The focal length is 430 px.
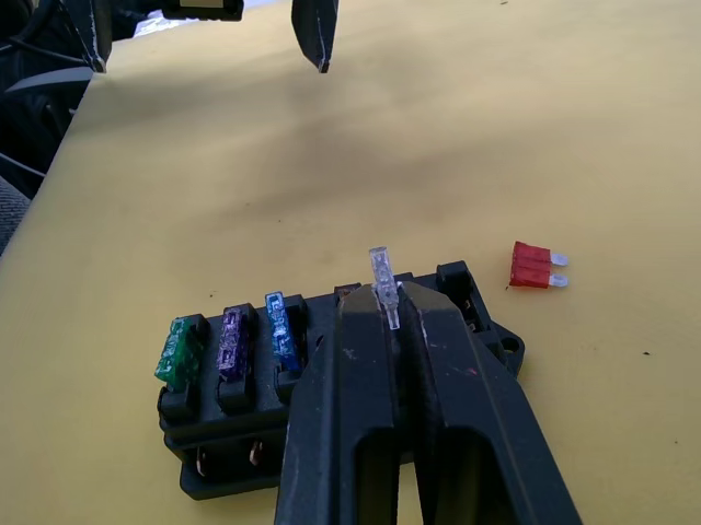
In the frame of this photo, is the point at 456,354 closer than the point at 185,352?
Yes

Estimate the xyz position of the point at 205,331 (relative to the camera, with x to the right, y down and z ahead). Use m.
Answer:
(-0.044, 0.022, 0.129)

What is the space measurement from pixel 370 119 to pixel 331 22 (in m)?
0.063

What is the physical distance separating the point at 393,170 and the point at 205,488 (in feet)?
0.515

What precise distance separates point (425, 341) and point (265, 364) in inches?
2.44

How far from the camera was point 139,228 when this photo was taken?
0.693 ft

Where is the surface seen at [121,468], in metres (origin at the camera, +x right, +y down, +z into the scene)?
(-0.071, 0.066, 0.131)

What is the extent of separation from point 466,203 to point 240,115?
0.539 feet

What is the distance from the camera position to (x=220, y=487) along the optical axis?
0.118 m

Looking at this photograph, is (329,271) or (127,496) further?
(329,271)

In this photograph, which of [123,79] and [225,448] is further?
[123,79]

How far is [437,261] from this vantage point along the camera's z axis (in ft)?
0.552

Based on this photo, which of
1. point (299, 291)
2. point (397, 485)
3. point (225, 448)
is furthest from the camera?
point (299, 291)

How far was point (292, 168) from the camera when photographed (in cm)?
22.7

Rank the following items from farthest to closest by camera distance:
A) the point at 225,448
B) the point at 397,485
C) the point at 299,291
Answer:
the point at 299,291, the point at 225,448, the point at 397,485

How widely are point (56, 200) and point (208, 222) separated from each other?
0.350 ft

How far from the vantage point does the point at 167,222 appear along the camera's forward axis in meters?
0.211

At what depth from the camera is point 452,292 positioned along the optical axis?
131 millimetres

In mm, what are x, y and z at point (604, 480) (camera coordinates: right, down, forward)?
(66, 58, 111)

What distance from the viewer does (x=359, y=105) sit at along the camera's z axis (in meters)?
0.263

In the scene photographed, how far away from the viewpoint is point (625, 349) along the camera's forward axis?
133mm

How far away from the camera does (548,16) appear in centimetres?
31.7

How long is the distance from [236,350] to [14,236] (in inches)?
7.42
